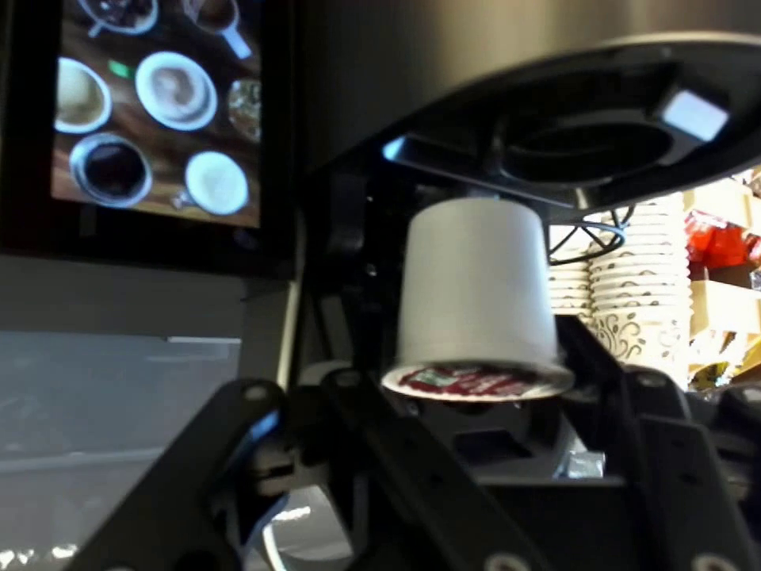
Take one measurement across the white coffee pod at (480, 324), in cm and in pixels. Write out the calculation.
Physical span ~ 5.3 cm
Edge pixels: (477, 401), (485, 197)
Apparent span = sqrt((485 - 477)**2 + (401 - 197)**2) = 204 px
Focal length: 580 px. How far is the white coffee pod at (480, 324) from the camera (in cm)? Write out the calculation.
Depth = focal length * physical span / apparent span = 580 * 5.3 / 204 = 15.1 cm
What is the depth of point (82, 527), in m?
0.44
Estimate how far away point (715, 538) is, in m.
0.07
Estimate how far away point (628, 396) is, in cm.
11.9
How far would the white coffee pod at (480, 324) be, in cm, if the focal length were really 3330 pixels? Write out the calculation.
Depth = focal length * physical span / apparent span = 3330 * 5.3 / 204 = 86.5 cm
